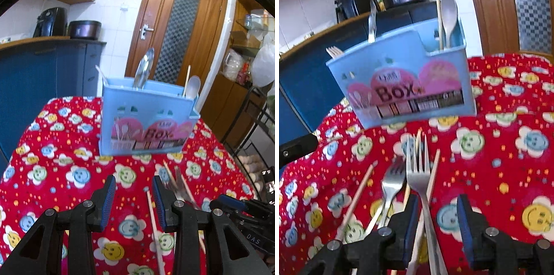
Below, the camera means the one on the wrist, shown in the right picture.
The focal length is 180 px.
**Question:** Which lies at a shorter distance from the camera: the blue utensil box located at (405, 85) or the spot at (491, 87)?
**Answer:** The blue utensil box located at (405, 85)

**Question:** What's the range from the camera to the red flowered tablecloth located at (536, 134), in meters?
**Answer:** 0.162 meters

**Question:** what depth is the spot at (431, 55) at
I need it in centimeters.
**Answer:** 18.4 centimeters

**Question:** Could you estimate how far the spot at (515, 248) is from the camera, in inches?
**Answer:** 2.2 inches

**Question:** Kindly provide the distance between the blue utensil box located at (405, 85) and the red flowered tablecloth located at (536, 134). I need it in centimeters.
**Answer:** 16.7 centimeters

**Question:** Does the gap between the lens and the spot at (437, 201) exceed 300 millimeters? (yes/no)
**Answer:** No

